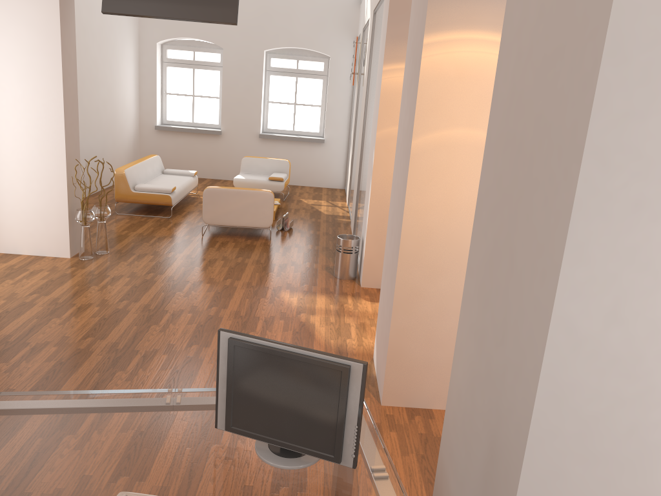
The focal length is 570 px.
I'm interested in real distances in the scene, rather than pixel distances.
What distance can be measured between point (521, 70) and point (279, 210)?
26.3ft

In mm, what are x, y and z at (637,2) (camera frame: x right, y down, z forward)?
(562, -450, 1049)

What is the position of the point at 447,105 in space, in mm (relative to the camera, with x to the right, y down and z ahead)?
(664, -811, 3264)

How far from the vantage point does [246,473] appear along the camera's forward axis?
1862mm

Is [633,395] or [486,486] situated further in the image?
[486,486]

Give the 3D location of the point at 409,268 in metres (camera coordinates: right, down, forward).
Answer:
(0.49, 0.13, 3.52)

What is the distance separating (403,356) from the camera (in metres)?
3.68

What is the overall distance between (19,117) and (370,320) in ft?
13.4

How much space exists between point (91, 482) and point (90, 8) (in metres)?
8.89

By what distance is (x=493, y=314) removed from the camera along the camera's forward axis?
1.60 meters

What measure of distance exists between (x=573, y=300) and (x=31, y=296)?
503 cm

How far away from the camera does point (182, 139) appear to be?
38.5 feet

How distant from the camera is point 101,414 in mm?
2114

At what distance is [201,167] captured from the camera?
39.0ft

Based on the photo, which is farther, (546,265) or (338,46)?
(338,46)

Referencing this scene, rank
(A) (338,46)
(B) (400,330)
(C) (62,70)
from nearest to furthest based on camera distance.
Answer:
1. (B) (400,330)
2. (C) (62,70)
3. (A) (338,46)

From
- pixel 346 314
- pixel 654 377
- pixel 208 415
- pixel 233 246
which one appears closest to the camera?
pixel 654 377

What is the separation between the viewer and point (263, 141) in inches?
462

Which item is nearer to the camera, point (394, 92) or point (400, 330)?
point (400, 330)

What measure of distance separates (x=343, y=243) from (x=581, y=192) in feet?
16.4

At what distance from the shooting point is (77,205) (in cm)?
627

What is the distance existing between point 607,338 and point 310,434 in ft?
3.33

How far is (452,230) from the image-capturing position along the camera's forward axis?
3.46 meters
